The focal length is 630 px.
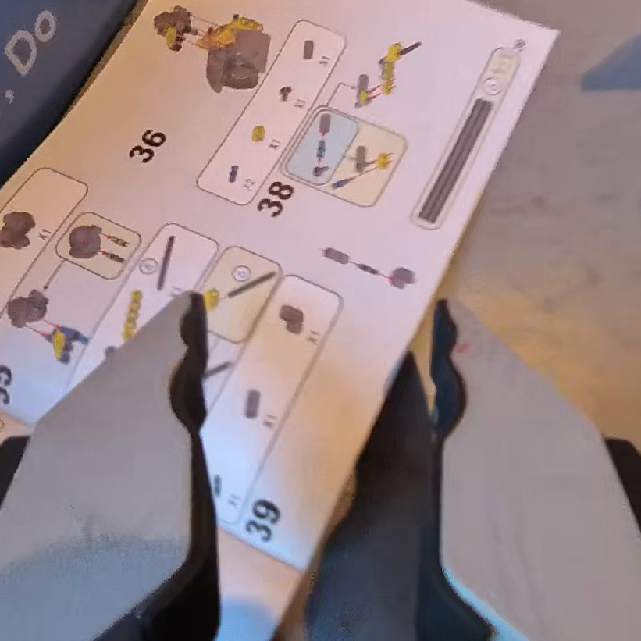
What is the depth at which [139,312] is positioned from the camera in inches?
6.80

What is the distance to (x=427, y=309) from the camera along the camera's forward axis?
0.174 m

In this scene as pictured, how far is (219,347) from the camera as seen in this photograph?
0.555 ft

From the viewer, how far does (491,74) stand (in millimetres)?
204

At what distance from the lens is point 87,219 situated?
184 millimetres

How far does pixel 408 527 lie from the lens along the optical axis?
16.6 cm

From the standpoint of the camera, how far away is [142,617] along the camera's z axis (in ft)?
0.215
